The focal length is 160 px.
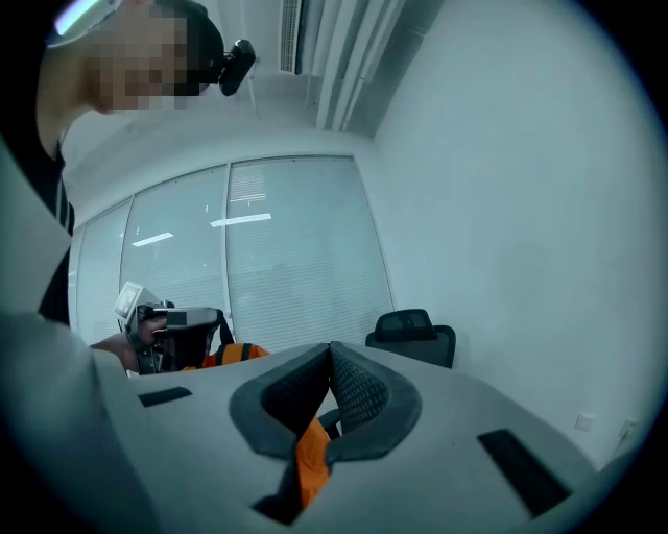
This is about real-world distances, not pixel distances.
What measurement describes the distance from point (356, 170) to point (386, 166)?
0.301 meters

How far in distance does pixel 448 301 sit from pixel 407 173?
993mm

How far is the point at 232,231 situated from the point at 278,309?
62.4 centimetres

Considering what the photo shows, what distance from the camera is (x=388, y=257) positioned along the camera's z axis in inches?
45.18

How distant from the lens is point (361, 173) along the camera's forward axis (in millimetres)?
1290

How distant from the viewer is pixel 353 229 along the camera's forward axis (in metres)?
1.159

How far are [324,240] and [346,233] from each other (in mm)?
176

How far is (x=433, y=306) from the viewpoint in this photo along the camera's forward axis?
0.981 meters

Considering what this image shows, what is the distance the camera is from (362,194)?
4.127ft

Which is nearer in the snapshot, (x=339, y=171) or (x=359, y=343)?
(x=359, y=343)

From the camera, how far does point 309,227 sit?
109.2 cm

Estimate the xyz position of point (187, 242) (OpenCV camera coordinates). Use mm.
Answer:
(-1045, -151, 891)

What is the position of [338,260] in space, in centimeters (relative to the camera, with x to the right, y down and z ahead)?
(3.9, -2.2, 108.1)

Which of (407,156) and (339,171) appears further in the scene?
(339,171)

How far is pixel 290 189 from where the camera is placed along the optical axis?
44.67 inches

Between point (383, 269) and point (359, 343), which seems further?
point (383, 269)

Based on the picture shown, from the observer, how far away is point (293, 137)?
1259mm

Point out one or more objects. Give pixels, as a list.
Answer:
- bag (224, 356)
- orange strap (311, 452)
